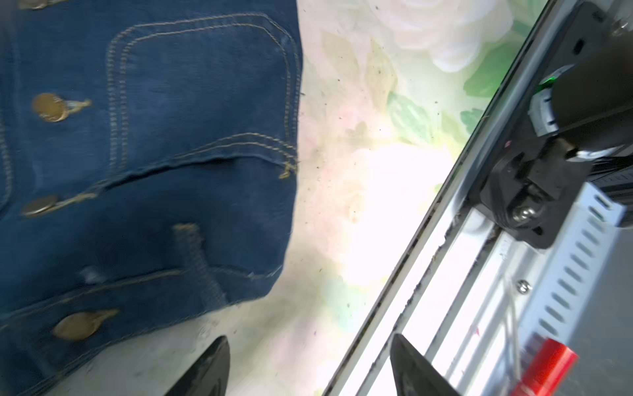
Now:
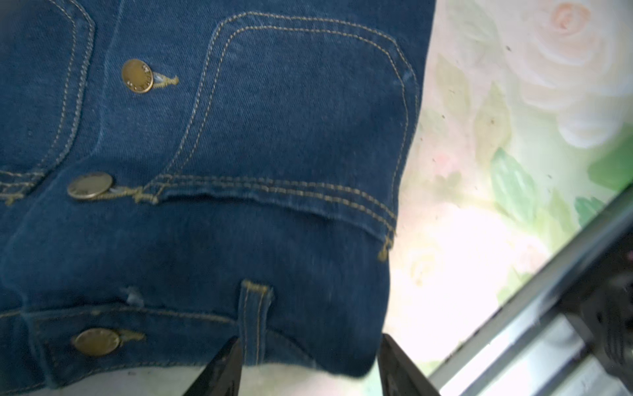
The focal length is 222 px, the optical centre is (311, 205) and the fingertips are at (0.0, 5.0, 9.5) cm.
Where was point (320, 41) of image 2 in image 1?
[206, 36]
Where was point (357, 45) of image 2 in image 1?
[237, 31]
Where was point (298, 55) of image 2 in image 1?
[191, 53]
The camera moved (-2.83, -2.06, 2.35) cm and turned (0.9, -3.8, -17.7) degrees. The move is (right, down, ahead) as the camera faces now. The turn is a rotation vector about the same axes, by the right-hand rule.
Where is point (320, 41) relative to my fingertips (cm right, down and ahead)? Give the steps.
In image 1: (206, 36)
Lens distortion: small, but non-square pixels can throw off triangulation
Estimated depth ≈ 12.4 cm
Right of the camera ≈ 0.5 cm
Down from the camera ≈ -8.6 cm
From the fingertips = (right, down, depth) − fingertips = (0.5, -8.6, 12.4) − (0.0, 5.0, 9.5) = (0.5, -13.6, 2.9) cm
Between the fingers? no
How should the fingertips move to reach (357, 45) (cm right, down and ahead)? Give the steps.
In image 1: (237, 31)
Lens distortion: small, but non-square pixels can throw off triangulation
Estimated depth ≈ 12.7 cm
Right of the camera ≈ 2.6 cm
Down from the camera ≈ -8.6 cm
From the fingertips = (right, down, depth) − fingertips = (2.6, -8.6, 12.7) − (0.0, 5.0, 9.5) = (2.6, -13.6, 3.2) cm
Between the fingers? no
